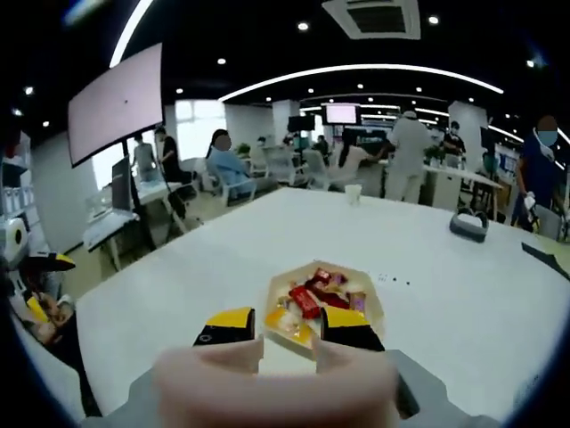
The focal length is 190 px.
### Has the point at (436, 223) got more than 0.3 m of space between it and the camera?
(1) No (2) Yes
(2) Yes

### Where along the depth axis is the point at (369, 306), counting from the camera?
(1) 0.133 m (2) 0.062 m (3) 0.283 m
(3) 0.283 m

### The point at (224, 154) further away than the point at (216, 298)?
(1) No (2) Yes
(2) Yes

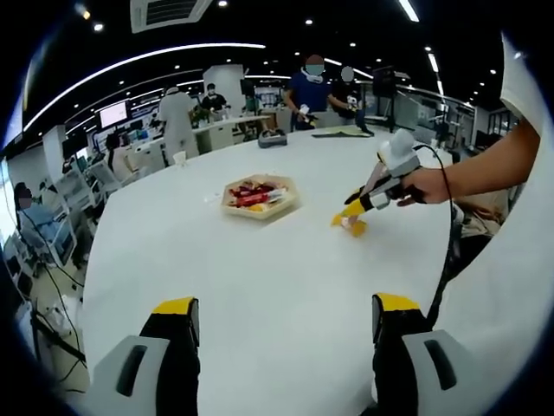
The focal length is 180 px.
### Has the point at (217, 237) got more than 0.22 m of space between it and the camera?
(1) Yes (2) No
(1) Yes

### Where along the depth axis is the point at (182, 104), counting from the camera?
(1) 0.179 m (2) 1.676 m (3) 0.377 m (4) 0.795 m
(2) 1.676 m

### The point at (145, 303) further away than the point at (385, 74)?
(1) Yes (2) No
(2) No

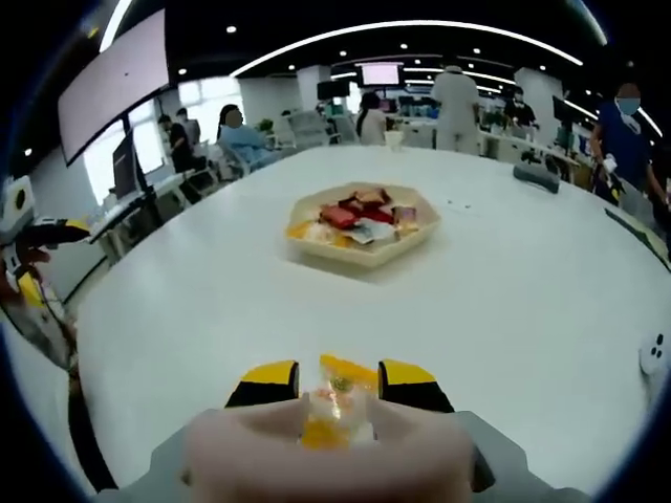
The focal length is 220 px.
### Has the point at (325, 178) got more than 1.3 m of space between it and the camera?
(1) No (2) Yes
(1) No

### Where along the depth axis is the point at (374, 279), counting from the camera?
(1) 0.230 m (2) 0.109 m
(1) 0.230 m

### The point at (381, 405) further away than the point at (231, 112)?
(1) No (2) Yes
(1) No

